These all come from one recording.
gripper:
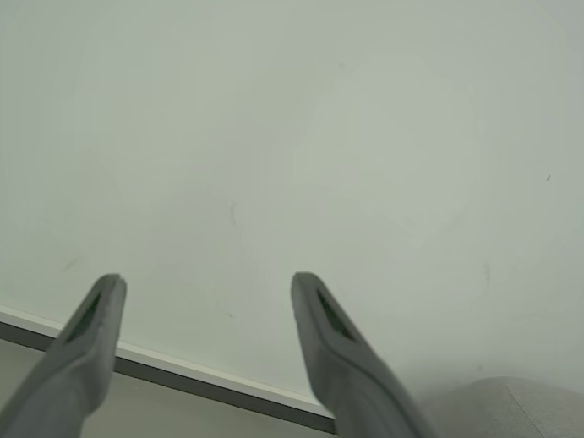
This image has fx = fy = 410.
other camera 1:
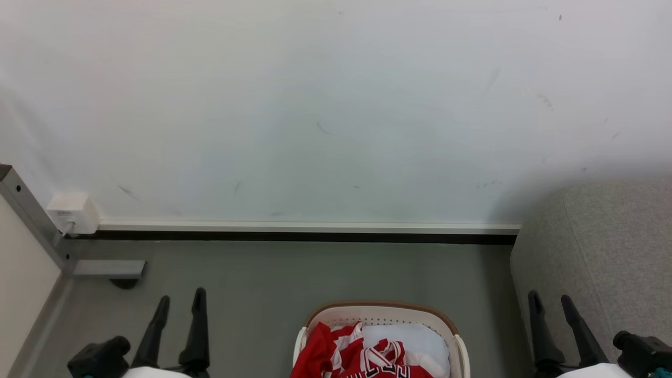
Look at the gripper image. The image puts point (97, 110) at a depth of 51.5 cm.
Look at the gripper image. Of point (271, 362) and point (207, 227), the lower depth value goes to point (207, 227).
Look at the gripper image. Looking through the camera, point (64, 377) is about 6.6 cm away.
